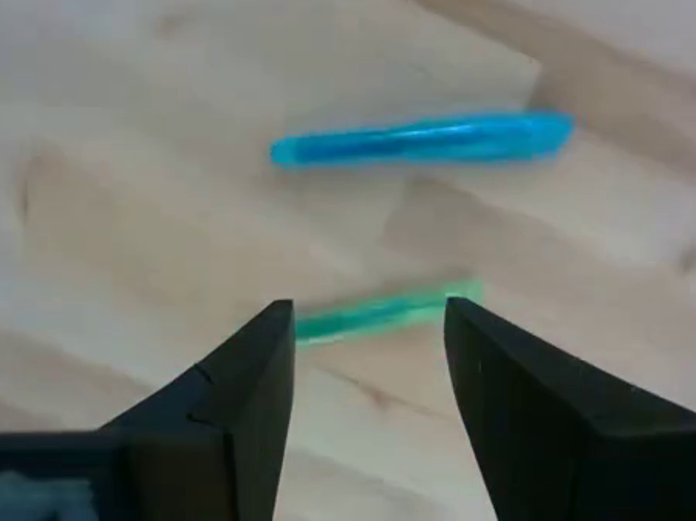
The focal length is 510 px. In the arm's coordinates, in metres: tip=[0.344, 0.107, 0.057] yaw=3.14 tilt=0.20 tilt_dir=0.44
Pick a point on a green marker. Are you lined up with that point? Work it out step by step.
Green marker: at (384, 316)
Going straight down, the gripper lands at: (397, 215)
Error right in the picture ≈ -0.002 m
Error up in the picture ≈ -0.037 m
Picture right, in the arm's axes = (cos(yaw), sin(yaw)) = (cos(3.14), sin(3.14)) = (-1.000, 0.002)
Picture up, in the arm's axes = (-sin(yaw), cos(yaw)) = (-0.002, -1.000)
Move = error right × picture right + error up × picture up = -0.002 × (-1.000, 0.002) + (-0.037) × (-0.002, -1.000) = (0.002, 0.037) m
New position = tip + move = (0.344, 0.107) + (0.002, 0.037) = (0.346, 0.144) m
Distance to move = √(0.002² + 0.037²) = 0.037 m
Lined up (within 0.02 m)? 0.037 ≥ 0.02, so no
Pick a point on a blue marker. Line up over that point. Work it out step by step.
Blue marker: at (419, 139)
Going straight down, the gripper lands at: (397, 215)
Error right in the picture ≈ 0.006 m
Error up in the picture ≈ 0.026 m
Picture right, in the arm's axes = (cos(yaw), sin(yaw)) = (cos(3.14), sin(3.14)) = (-1.000, 0.002)
Picture up, in the arm's axes = (-sin(yaw), cos(yaw)) = (-0.002, -1.000)
Move = error right × picture right + error up × picture up = 0.006 × (-1.000, 0.002) + 0.026 × (-0.002, -1.000) = (-0.006, -0.026) m
New position = tip + move = (0.344, 0.107) + (-0.006, -0.026) = (0.338, 0.081) m
Distance to move = √((-0.006)² + (-0.026)²) = 0.027 m
Lined up already (within 0.02 m)? 0.027 ≥ 0.02, so no
